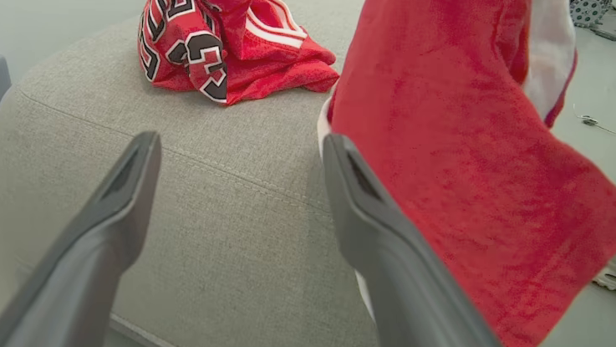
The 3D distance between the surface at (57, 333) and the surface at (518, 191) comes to 8.1 inches.
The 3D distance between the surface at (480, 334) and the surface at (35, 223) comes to 18.3 inches.
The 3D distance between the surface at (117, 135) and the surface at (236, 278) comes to 6.8 inches.
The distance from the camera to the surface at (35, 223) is 15.7 inches.
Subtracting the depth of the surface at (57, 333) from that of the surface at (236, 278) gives 11.4 inches.
